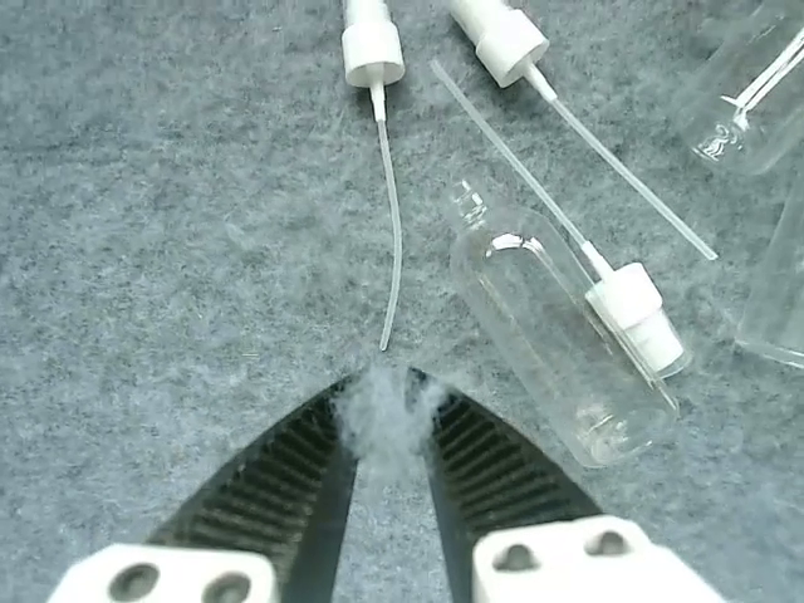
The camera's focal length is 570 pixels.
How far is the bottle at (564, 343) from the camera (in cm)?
23.0
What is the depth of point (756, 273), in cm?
22.5
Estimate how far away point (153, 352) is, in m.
0.241
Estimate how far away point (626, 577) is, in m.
0.072
